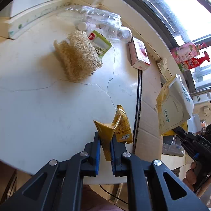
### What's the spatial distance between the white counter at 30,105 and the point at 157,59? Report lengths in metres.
0.573 m

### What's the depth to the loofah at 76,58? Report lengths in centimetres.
14.0 cm

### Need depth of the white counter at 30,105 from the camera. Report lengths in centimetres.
11.0 cm

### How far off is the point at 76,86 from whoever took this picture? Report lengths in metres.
0.161 m

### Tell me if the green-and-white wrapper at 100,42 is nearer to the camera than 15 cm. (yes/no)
No

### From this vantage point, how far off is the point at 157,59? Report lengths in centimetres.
45.0 cm

